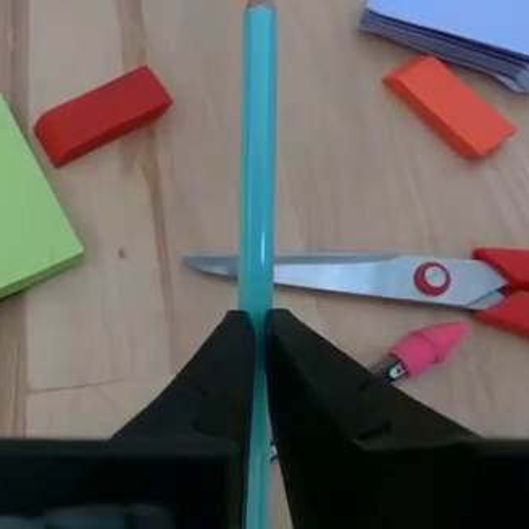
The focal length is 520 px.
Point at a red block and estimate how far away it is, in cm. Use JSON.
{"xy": [102, 113], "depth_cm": 19.1}
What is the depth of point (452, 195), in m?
0.187
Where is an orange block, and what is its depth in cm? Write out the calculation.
Location: (450, 105)
Opposite edges: (404, 64), (496, 149)
Size in pixels = √((496 − 404)² + (149 − 64)²) = 125 px
True size ≈ 4.8 cm
Depth = focal length × true size / size in pixels = 520 × 4.8 / 125 = 20.0 cm
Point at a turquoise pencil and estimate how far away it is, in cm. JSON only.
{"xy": [257, 142], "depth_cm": 10.8}
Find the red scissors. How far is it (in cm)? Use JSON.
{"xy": [524, 295], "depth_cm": 16.4}
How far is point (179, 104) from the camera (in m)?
0.201
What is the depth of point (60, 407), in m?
0.155
